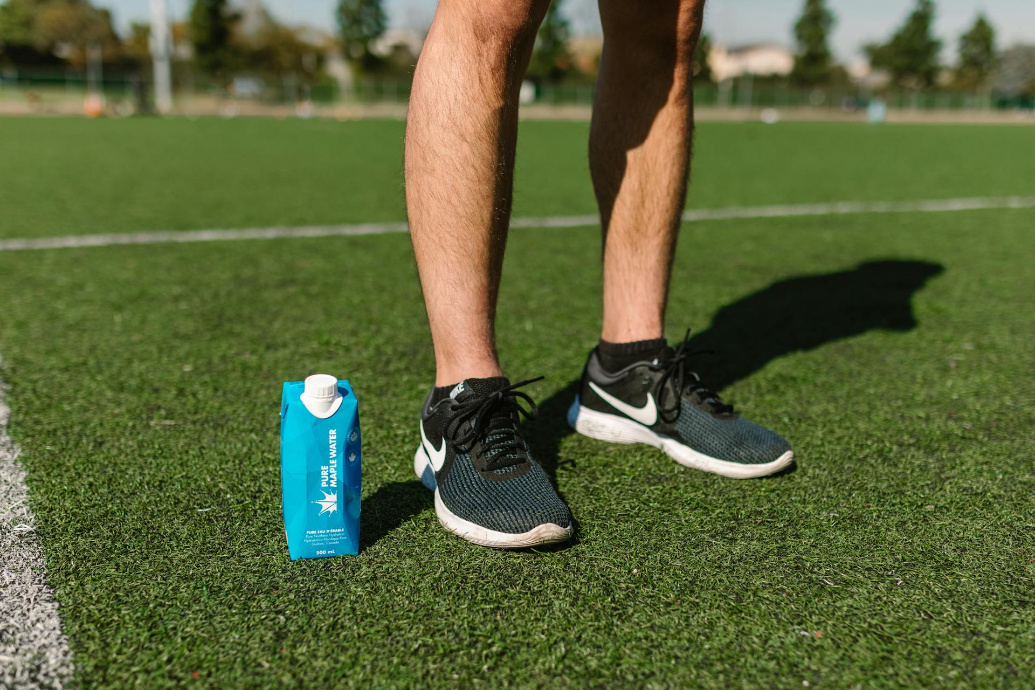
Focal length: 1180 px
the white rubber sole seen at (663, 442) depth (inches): 55
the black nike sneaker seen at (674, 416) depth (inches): 55
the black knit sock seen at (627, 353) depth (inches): 56
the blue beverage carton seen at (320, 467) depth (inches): 44
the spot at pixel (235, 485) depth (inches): 51
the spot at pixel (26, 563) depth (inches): 44
